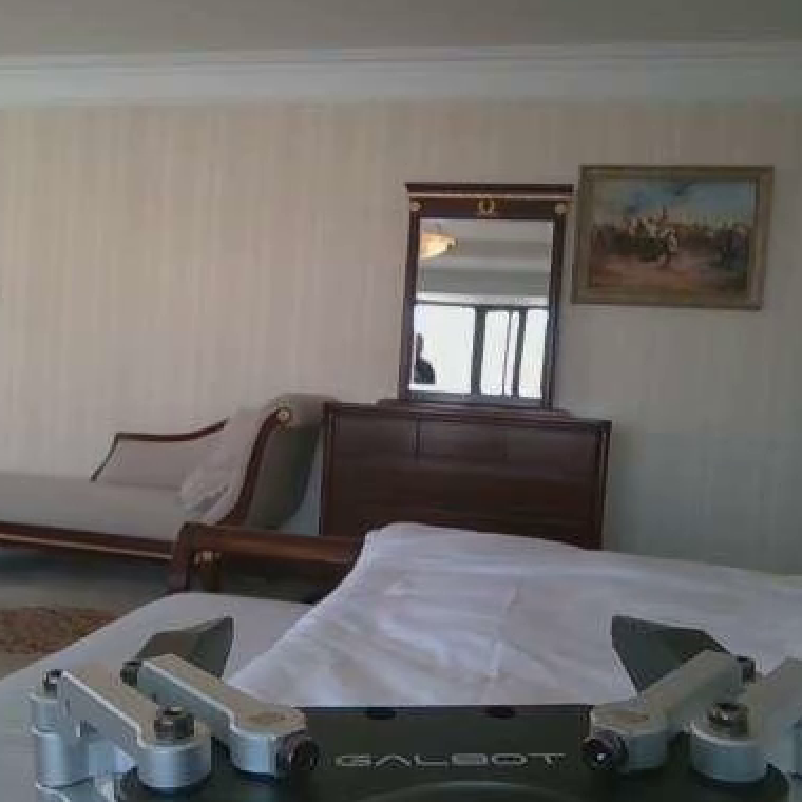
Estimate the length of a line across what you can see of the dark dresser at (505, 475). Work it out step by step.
Real size ≈ 112.4 cm
Edges: (325, 466), (605, 480)
Apparent size = √((605 - 325)² + (480 - 466)²) = 280 px
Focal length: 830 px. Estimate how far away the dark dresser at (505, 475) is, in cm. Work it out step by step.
Depth = focal length · real size / apparent size = 830 · 112.4 / 280 = 333.2 cm
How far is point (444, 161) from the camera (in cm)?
375.2
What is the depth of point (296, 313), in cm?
392.5
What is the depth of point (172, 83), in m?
3.981
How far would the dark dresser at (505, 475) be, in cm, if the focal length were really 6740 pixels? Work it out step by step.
Depth = focal length · real size / apparent size = 6740 · 112.4 / 280 = 2705.6 cm
